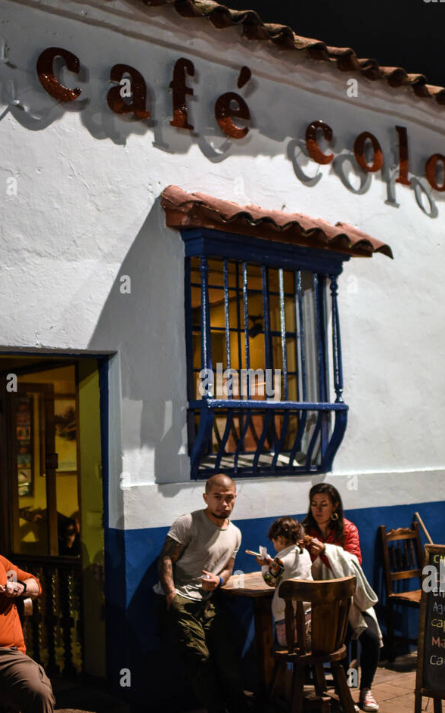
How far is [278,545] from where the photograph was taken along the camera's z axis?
6029 mm

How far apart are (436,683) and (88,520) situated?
2.68 meters

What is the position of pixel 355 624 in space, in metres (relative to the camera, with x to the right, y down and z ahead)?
(0.91, 1.84, 6.22)

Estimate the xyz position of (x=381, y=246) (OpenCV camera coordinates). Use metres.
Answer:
(1.26, -0.87, 7.35)

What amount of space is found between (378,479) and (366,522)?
1.26 ft

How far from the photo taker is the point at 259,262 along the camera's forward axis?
22.6 ft

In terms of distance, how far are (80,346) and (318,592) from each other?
7.19ft

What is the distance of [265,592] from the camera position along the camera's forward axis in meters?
5.78

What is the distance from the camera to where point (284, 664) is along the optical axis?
5.90 m

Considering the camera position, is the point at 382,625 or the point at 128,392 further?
the point at 382,625

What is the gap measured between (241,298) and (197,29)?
1.95 meters

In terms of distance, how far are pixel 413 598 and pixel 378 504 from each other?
2.73 feet

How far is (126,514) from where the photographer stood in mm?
6046

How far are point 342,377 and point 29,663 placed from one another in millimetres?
3704

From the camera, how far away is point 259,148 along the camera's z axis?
7.25 meters

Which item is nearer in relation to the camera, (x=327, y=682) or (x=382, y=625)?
(x=327, y=682)

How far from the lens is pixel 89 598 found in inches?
251

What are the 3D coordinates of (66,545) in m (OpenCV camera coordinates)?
(-1.16, 1.41, 6.81)

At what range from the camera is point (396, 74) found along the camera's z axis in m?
8.04

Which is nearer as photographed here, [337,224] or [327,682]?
[327,682]

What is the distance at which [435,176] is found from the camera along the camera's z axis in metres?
8.69
